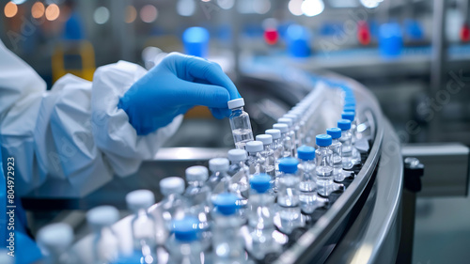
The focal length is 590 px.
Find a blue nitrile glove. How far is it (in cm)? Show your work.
Location: (177, 92)
Endpoints: (118, 107), (227, 77)
Apparent size = sqrt((227 - 118)^2 + (107 - 77)^2) = 113 px
Actual size: about 12.8 cm
Distance = focal length * actual size / apparent size = 590 * 12.8 / 113 = 66.8 cm
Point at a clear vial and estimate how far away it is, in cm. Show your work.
Location: (261, 217)
Endpoints: (259, 174), (262, 258)
Apparent size = sqrt((262 - 259)^2 + (258 - 174)^2) = 84 px
Actual size: about 6.6 cm
Distance = focal length * actual size / apparent size = 590 * 6.6 / 84 = 46.4 cm
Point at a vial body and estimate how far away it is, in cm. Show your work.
Location: (307, 186)
Endpoints: (307, 161), (308, 212)
Apparent size = sqrt((308 - 307)^2 + (212 - 161)^2) = 51 px
Actual size: about 4.4 cm
Distance = focal length * actual size / apparent size = 590 * 4.4 / 51 = 50.9 cm
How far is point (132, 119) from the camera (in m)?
0.72
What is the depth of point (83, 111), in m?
0.71
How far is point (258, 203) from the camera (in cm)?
46.1
